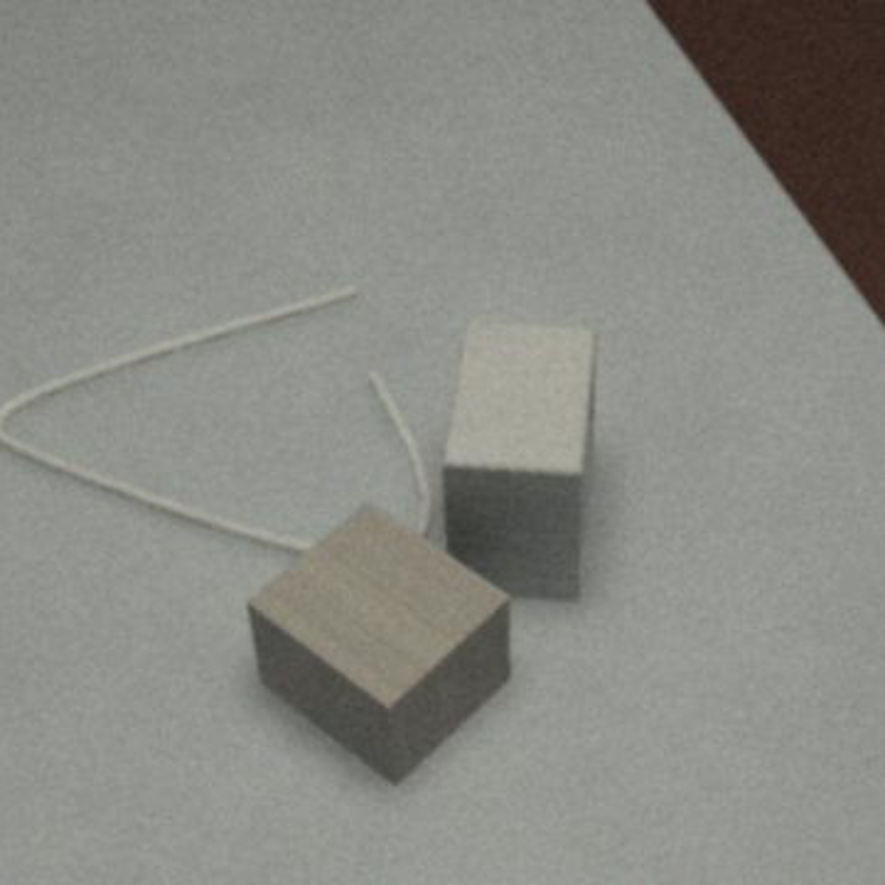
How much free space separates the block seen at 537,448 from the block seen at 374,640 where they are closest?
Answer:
1.2 cm
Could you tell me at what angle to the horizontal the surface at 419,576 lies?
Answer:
0 deg
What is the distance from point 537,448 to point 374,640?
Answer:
8.1 cm
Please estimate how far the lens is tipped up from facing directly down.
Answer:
42 deg
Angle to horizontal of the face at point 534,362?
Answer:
0 deg
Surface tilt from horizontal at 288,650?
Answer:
89 deg
